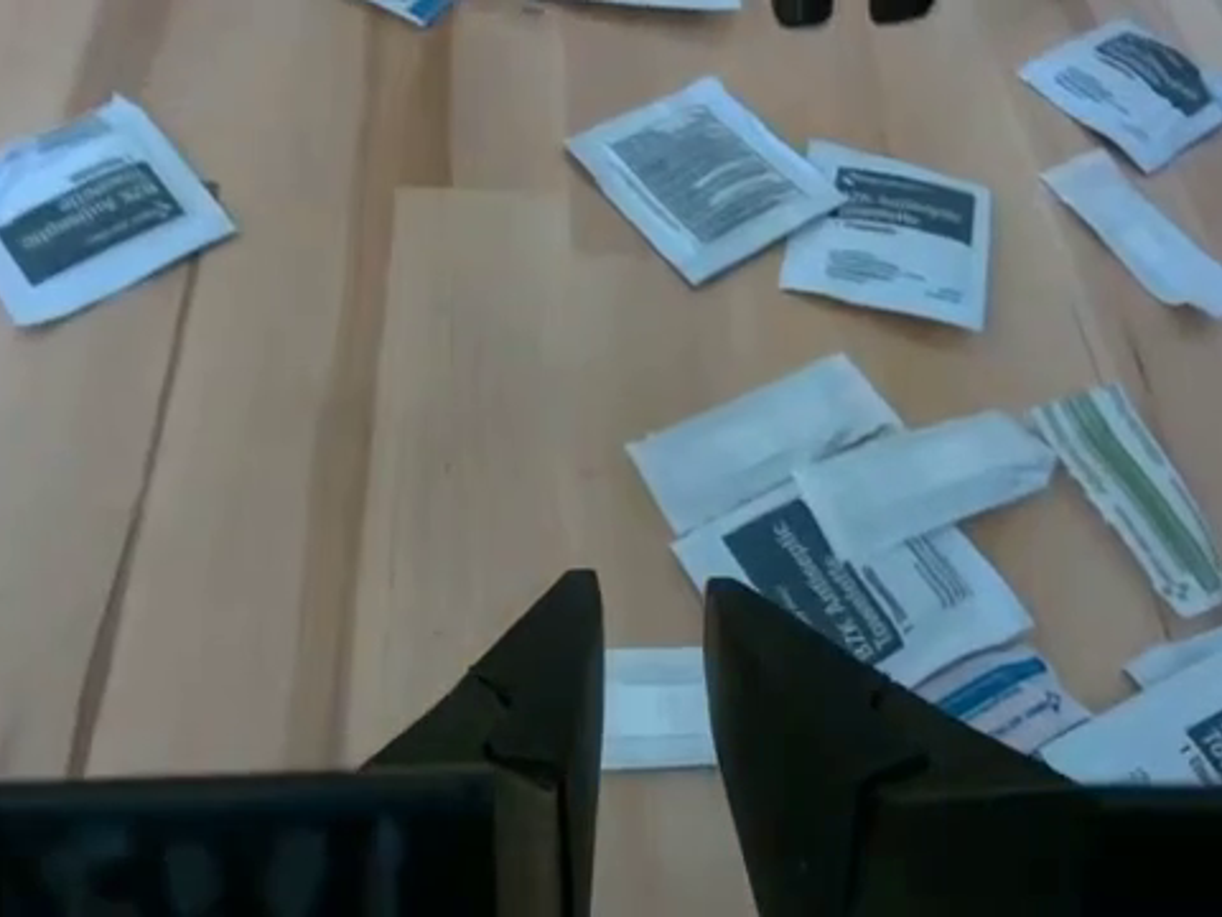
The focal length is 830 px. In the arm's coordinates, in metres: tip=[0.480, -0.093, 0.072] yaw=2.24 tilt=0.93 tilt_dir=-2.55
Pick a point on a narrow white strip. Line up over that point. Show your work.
Narrow white strip: pixel (645, 709)
Spot straight below the gripper: (617, 716)
Gap right in the picture ≈ 0.006 m
Gap up in the picture ≈ 0.001 m
Picture right, in the arm's axes = (cos(yaw), sin(yaw)) = (cos(2.24), sin(2.24)) = (-0.620, 0.784)
Picture up, in the arm's axes = (-sin(yaw), cos(yaw)) = (-0.784, -0.620)
Move = gap right × picture right + gap up × picture up = 0.006 × (-0.620, 0.784) + 0.001 × (-0.784, -0.620) = (-0.005, 0.004) m
Goal = tip + move = (0.480, -0.093) + (-0.005, 0.004) = (0.475, -0.089) m
Length of the move = √((-0.005)² + 0.004²) = 0.006 m
Already lined up (within 0.02 m)? 0.006 < 0.02, so yes
